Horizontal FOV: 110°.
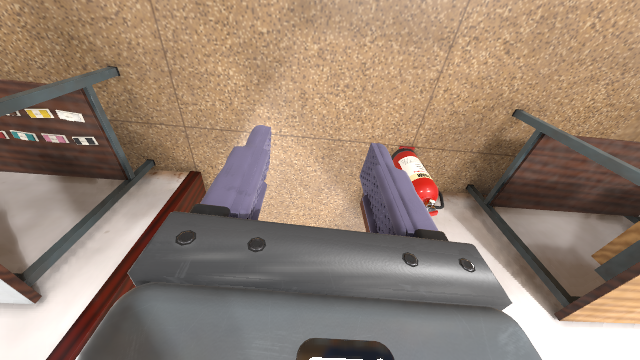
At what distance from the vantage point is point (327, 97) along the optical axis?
3.875ft

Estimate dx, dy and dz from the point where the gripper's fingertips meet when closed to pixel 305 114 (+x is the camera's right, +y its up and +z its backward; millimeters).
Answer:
(-78, 337, -1082)

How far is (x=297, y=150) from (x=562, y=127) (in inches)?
60.10

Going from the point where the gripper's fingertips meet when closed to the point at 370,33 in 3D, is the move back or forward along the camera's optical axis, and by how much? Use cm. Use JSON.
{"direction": "forward", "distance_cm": 86.1}

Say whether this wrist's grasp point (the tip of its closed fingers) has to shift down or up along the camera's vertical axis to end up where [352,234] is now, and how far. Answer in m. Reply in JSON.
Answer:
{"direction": "down", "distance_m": 0.034}

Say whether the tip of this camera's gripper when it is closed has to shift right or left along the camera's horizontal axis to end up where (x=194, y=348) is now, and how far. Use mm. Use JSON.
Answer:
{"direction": "left", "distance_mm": 21}

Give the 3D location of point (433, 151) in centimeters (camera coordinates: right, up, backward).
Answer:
(69.0, 17.3, -138.6)

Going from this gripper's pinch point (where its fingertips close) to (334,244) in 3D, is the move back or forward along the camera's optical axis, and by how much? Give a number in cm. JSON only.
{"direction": "back", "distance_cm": 8.8}

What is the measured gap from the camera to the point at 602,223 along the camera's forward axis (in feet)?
4.87

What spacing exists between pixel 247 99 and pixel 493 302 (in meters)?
1.28

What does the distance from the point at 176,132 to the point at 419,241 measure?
1508 millimetres

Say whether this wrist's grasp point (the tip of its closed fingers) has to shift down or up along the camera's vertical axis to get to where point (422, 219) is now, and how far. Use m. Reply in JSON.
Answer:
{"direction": "down", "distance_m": 0.034}

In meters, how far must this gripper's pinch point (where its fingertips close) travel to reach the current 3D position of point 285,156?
1.26

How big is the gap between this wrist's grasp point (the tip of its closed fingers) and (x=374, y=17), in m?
1.10

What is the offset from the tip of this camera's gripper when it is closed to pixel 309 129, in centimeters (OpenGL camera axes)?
(-5.9, 26.8, -113.5)

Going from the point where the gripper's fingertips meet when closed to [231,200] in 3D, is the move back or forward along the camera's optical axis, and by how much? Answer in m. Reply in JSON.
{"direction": "back", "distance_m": 0.068}

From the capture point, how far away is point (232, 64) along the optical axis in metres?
1.08

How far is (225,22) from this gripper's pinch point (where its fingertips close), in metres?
1.14

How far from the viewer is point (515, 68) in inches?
43.66

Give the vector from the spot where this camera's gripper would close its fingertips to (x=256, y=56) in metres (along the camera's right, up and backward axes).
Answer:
(-0.295, 0.558, -0.910)
